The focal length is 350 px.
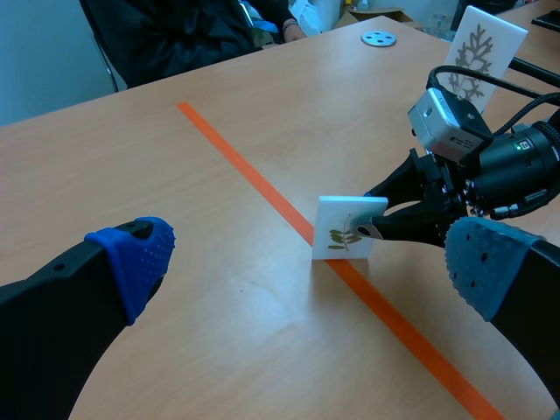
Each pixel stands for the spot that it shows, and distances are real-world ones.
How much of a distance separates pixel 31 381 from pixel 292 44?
70.5 cm

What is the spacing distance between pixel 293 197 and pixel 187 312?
0.18 m

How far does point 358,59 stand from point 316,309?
49.4 cm

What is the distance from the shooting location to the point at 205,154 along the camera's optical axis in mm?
461

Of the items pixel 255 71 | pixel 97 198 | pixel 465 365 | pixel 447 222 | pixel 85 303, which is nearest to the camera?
pixel 85 303

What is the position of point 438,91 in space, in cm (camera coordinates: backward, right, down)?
(-22.7, 10.4, -8.4)

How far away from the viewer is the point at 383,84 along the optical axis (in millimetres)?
573

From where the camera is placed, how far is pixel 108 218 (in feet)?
1.28

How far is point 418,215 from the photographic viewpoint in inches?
10.63

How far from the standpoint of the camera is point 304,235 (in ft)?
1.24

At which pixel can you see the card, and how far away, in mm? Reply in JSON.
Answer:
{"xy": [345, 229], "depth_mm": 325}

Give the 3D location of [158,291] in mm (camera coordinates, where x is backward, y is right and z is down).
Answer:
(-332, -120, 73)

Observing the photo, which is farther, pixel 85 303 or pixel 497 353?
pixel 497 353

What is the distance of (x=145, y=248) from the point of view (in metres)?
0.10

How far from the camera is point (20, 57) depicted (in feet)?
2.54

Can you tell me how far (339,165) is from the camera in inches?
17.67

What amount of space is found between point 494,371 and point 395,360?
0.08m

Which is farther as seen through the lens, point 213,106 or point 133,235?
point 213,106
